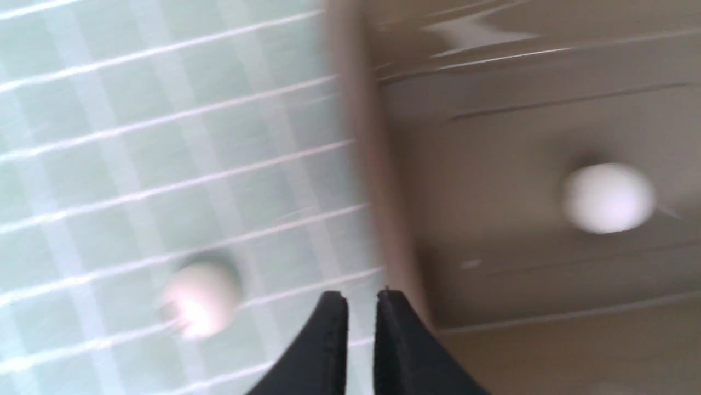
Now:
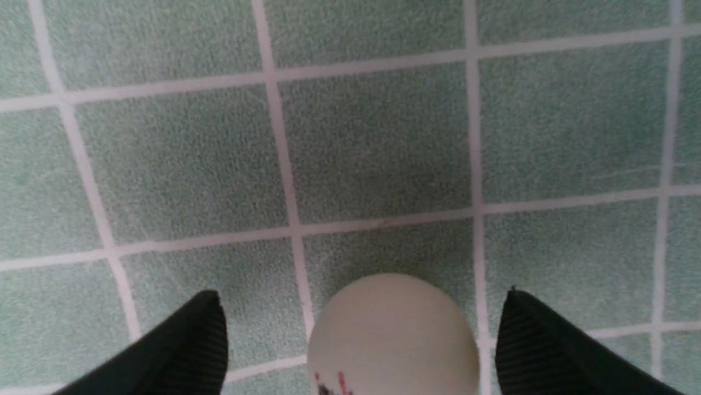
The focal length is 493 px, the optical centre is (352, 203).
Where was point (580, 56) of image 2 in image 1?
[270, 170]
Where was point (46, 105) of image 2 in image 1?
[48, 220]
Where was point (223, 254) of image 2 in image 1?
[127, 278]
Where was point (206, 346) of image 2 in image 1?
on the gripper
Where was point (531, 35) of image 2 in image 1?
[248, 165]
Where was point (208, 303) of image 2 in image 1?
on the gripper
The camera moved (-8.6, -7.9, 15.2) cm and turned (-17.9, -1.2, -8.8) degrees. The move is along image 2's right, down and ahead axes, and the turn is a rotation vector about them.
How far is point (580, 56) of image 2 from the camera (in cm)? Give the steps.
Match in image 1: (270, 170)
Lens distortion: small
Corrected for the turn = (270, 170) rotated by (17.9, 1.2, 8.8) degrees = (294, -5)
Disparity in x = 294 - 580 = -286 px
Pixels from centre = 294 - 352 = -58 px
Depth = (focal length * move right - pixels from centre * move ahead) / disparity = (493 * (-8.6) - (-58) * 15.2) / (-286) = (-4239.8 - (-881.6)) / (-286) = -3358.2 / (-286) = 11.7 cm
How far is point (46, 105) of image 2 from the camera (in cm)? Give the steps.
Match in image 1: (48, 220)
Lens distortion: small
Corrected for the turn = (48, 220) rotated by (17.9, 1.2, 8.8) degrees = (59, 15)
Disparity in y = 15 - 105 = -90 px
Pixels from centre = 15 - 203 = -188 px
Depth = (focal length * move down - pixels from centre * move ahead) / disparity = (493 * (-7.9) - (-188) * 15.2) / (-90) = (-3894.7 - (-2857.6)) / (-90) = -1037.1 / (-90) = 11.5 cm
